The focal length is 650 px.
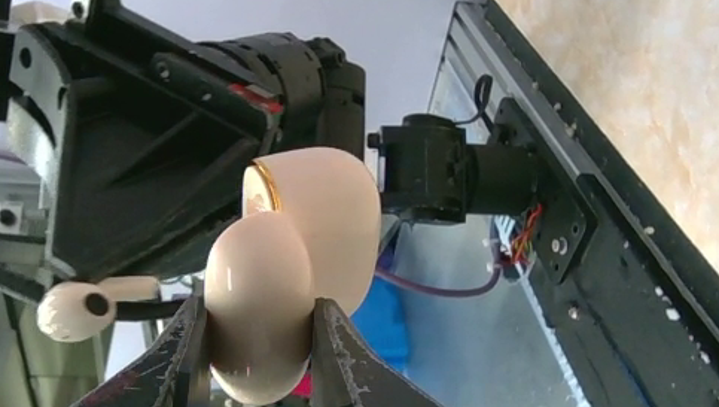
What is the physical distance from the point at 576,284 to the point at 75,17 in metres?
0.422

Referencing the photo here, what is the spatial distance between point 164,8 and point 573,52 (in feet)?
1.539

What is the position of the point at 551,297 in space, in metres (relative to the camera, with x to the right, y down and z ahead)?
(0.158, 0.078, 0.555)

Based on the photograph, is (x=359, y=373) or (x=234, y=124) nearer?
(x=359, y=373)

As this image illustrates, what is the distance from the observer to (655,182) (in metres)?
0.446

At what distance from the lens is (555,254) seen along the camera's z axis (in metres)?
0.548

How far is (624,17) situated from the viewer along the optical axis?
48.8 centimetres

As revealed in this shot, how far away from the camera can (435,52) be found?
0.852m

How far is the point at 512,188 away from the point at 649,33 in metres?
0.162

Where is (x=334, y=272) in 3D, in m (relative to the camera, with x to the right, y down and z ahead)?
(-0.006, 0.015, 0.144)

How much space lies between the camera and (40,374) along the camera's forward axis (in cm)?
436.7

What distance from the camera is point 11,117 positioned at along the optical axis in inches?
9.30

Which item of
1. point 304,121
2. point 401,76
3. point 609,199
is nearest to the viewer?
point 304,121

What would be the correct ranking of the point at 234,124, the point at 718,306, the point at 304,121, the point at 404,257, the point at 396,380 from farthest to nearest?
the point at 404,257
the point at 718,306
the point at 304,121
the point at 234,124
the point at 396,380

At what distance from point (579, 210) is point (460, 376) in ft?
1.007

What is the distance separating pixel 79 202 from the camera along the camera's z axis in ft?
0.559

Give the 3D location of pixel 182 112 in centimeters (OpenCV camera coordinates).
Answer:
(-6.1, -3.1, 21.5)

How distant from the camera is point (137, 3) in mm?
747

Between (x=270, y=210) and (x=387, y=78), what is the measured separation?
0.747 meters

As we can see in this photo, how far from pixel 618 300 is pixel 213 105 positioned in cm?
36.3

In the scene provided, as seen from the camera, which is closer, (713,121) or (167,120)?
(167,120)

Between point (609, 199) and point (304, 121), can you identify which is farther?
point (609, 199)

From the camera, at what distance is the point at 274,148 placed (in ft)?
0.741
